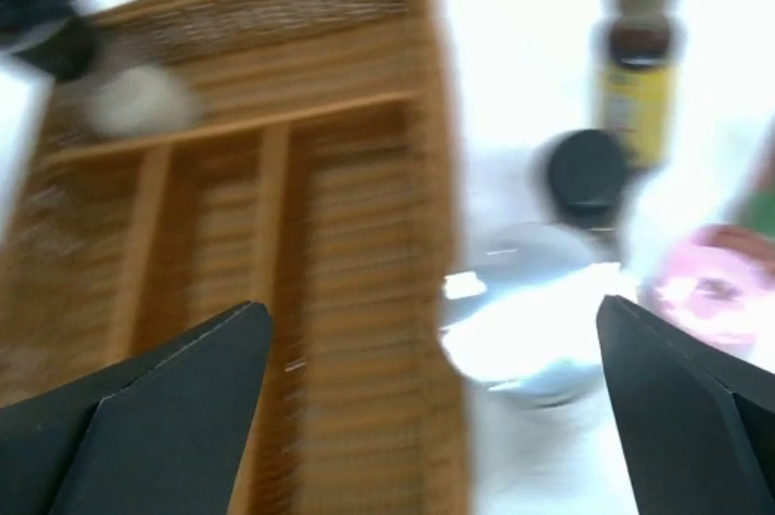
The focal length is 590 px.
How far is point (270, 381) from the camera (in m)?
0.306
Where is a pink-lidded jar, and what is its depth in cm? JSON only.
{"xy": [711, 288], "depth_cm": 21.4}
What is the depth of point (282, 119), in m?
0.351
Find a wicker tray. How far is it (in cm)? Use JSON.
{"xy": [304, 203], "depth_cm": 36.9}
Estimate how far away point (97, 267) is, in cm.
40.6
